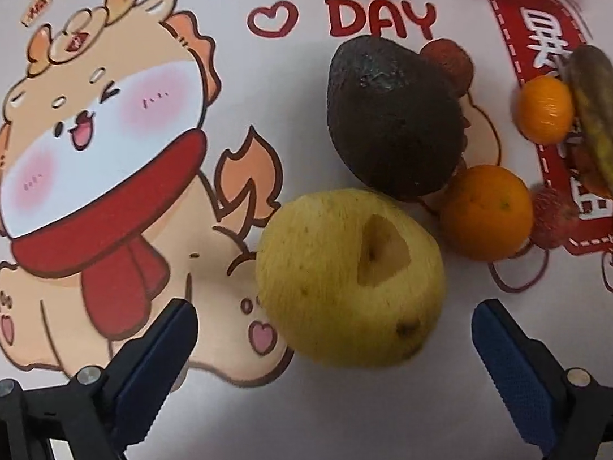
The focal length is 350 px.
Operator: Poking the brown banana so it drifts toward the dark avocado: right or left side, as the camera sees it?
A) right B) left
Robot: A
Operator: If the yellow pear and the brown banana got mixed up and traded places, where would the brown banana sit relative to the yellow pear afterward, right or left?
A) left B) right
Robot: A
